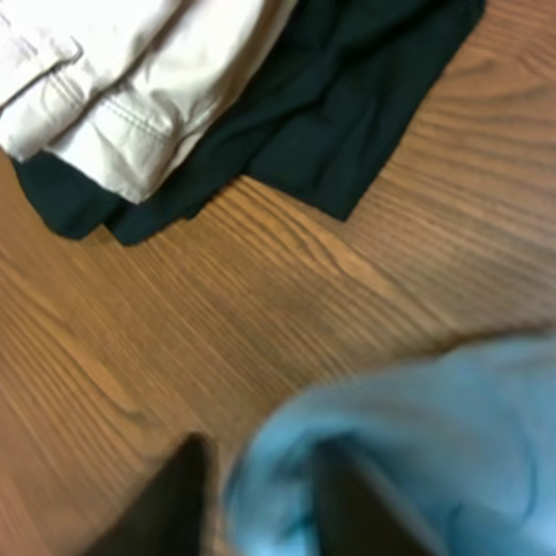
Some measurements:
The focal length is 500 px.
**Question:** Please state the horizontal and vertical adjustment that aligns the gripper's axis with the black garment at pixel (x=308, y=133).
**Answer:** Go 2.7 cm to the right and 2.9 cm up.

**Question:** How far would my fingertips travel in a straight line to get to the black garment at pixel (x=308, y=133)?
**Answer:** It's 21.1 cm.

